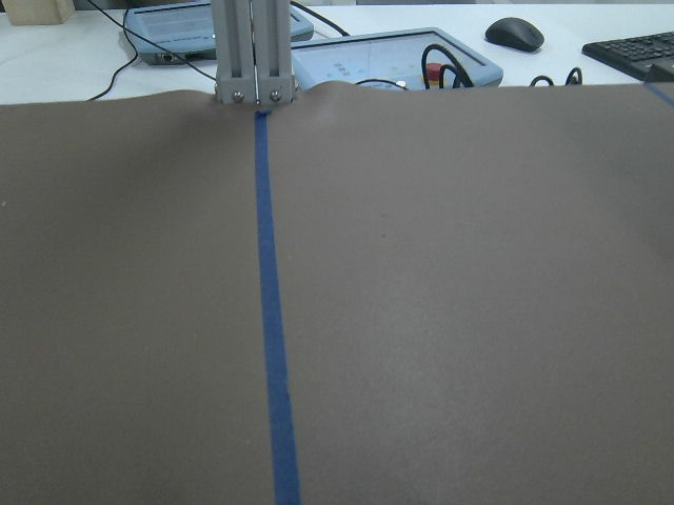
Which is farther from the spot the photo was taken from, the spot at pixel x=194, y=295 or the spot at pixel x=421, y=78?

the spot at pixel x=421, y=78

Which is farther from the spot the photo was taken from, the spot at pixel x=517, y=309 or the spot at pixel x=111, y=382?

the spot at pixel x=517, y=309

Which is farther from the spot the photo was taken from, the spot at pixel x=367, y=99 or the spot at pixel x=269, y=411?

the spot at pixel x=367, y=99

what depth is the spot at pixel x=84, y=427 at
In cm, please.

about 20.9cm

Any idea how far the spot at pixel x=111, y=382 is from the spot at pixel x=367, y=99, in cm?

about 33.5cm

What's the length of the vector from the spot at pixel x=421, y=78 to the spot at pixel x=84, y=427, in cm?

about 62.3cm

